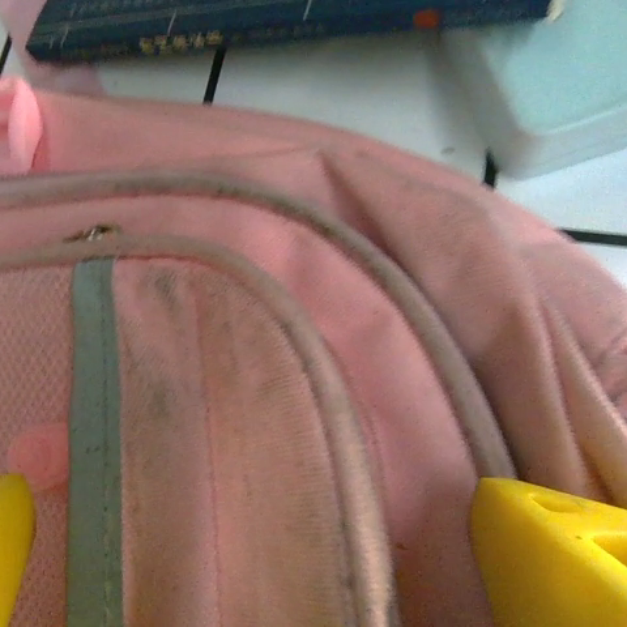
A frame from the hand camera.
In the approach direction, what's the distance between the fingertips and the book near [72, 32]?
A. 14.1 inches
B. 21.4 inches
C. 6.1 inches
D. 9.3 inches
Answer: C.
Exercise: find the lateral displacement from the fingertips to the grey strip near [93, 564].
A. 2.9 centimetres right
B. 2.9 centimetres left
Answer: B.
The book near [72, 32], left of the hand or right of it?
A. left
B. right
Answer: A.
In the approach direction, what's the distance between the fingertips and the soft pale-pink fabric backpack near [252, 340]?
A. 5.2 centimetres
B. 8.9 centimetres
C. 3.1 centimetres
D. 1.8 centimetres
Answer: D.
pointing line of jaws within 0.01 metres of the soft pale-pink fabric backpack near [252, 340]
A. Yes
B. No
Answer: B.
